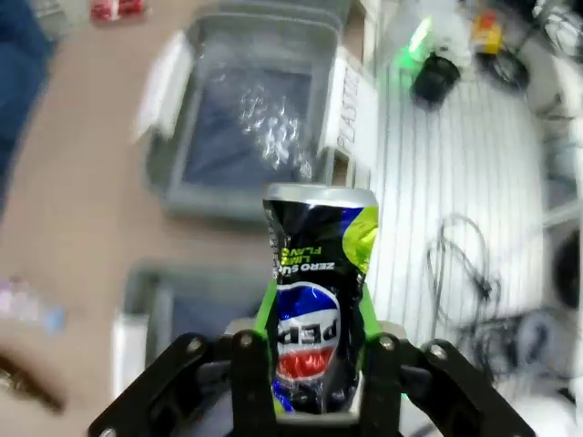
Operator: how far between the dark blue-black can at (320, 264) and the spot at pixel (400, 305)
In m, please.
Robot: approximately 0.487 metres
Operator: how far between the spot at pixel (160, 124) and the spot at pixel (552, 113)
In m, please.
Robot: approximately 0.894 metres
Operator: how far between the spot at pixel (242, 274) and the spot at pixel (377, 383)
In m, please.
Robot: approximately 0.267 metres
Operator: how far between the spot at pixel (256, 403) and the spot at pixel (530, 346)
In m, please.
Robot: approximately 0.685 metres
